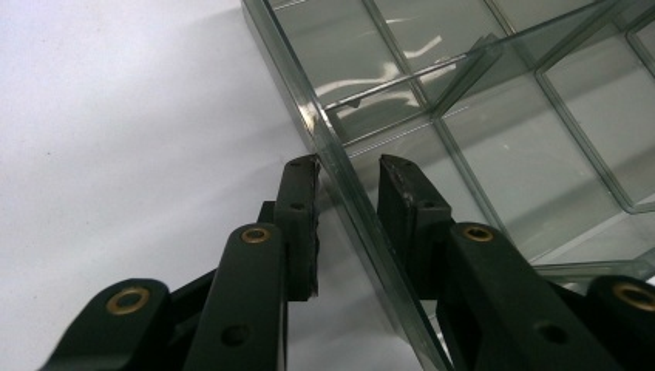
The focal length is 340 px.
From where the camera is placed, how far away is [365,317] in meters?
0.104

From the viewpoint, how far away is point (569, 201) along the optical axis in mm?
120

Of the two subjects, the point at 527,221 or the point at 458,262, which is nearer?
the point at 458,262

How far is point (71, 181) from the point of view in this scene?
0.346 feet

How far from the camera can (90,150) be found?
0.109 metres

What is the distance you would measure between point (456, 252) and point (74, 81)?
13.1cm

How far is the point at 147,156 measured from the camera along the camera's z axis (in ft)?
0.361

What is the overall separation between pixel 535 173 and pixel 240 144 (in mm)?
106

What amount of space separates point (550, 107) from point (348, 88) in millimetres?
79

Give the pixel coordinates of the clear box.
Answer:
[478, 139]

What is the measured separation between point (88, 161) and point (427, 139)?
0.373ft

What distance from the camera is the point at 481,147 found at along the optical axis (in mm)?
121

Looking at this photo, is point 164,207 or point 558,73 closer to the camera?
point 164,207

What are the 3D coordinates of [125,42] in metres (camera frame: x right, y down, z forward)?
(-0.072, -0.051, 0.119)

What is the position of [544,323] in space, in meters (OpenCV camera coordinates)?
(0.031, 0.020, 0.047)

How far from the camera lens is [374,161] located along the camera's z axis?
10.8cm

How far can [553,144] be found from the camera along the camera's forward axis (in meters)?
0.125
